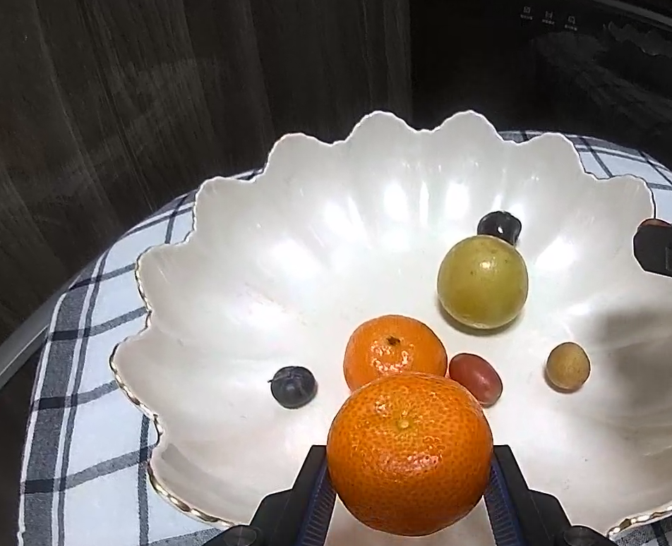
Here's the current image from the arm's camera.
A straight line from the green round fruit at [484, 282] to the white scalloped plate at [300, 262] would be twelve centimetres long.
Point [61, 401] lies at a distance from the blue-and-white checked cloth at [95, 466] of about six centimetres.
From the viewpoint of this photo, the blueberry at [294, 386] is twenty centimetres away.
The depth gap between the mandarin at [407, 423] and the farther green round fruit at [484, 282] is ten centimetres.
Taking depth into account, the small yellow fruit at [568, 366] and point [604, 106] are thirty-nine centimetres apart.
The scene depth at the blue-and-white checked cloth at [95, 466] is twenty centimetres.
